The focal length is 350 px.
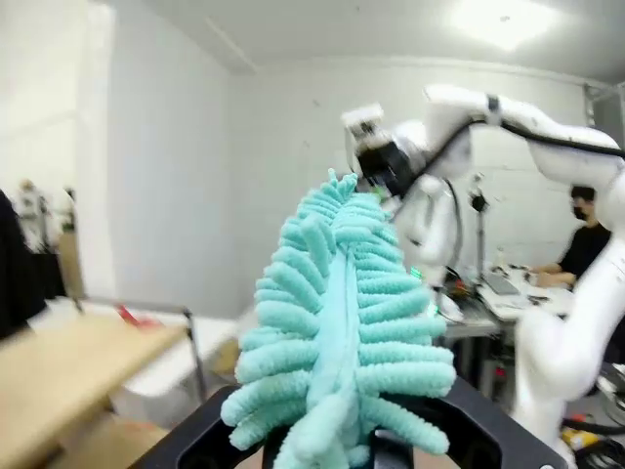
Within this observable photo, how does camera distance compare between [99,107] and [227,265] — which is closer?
[99,107]

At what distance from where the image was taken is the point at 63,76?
1.962m

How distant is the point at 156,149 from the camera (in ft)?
6.968

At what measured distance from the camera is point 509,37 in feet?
7.675

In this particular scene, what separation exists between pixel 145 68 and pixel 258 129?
1478mm

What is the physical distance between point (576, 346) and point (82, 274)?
7.208 feet

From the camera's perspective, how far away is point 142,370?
0.307 metres

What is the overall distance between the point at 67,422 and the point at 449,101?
694 millimetres

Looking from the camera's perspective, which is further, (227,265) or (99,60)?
(227,265)

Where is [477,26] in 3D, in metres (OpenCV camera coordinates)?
(1.328, -1.731, 2.292)

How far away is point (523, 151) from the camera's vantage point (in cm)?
284.7

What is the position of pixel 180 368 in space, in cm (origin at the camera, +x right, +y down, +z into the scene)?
(-40.4, 39.0, 97.3)

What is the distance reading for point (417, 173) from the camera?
620 millimetres

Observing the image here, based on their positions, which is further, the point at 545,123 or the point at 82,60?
the point at 82,60

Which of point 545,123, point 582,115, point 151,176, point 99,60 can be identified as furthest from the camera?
point 582,115

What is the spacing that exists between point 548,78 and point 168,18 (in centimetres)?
357.6

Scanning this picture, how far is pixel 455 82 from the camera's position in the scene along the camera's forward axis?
9.770 feet

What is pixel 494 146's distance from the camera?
2879mm

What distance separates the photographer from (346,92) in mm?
3157

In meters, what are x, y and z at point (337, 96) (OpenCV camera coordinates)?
(0.226, -1.366, 3.174)

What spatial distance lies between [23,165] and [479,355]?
3376mm

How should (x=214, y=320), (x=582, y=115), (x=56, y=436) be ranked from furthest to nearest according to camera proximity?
(x=582, y=115)
(x=214, y=320)
(x=56, y=436)

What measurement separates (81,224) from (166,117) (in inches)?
38.47
